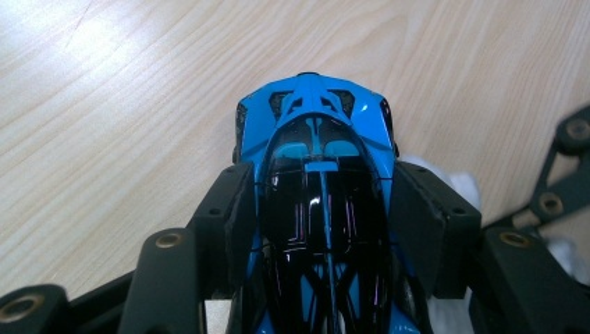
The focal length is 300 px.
* **farther-by pixel (498,25) vs pixel (569,118) (centimeters):** 10.2
* **depth of pixel (365,305) (centimeters):** 8.1
* **front-most of pixel (515,86), pixel (434,170):** pixel (434,170)
* **larger camera distance pixel (228,234) or the pale wood-grain table at (125,105):** pale wood-grain table at (125,105)
* **pixel (324,315) depth estimate (centimeters):** 7.9
* **estimated 3D distance, the pale wood-grain table at (125,105) to pixel (434,170) (centimeters):** 16.1
